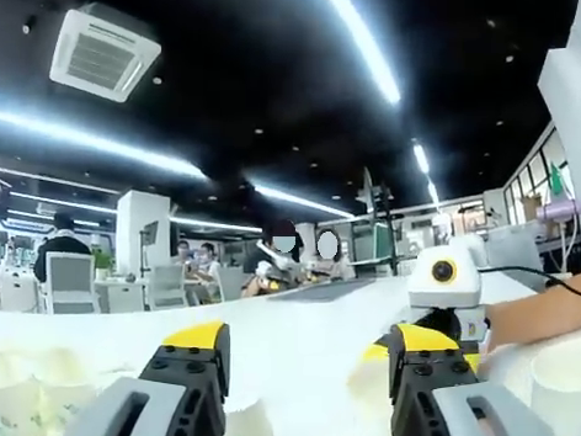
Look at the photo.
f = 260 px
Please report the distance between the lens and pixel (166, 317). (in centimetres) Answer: 77.5
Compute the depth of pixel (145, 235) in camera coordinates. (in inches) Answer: 158.1
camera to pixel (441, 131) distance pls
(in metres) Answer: 3.368
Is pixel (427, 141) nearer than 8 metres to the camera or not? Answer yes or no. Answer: yes
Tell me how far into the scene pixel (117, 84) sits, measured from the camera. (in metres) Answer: 1.879
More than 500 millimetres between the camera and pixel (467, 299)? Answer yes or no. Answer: no
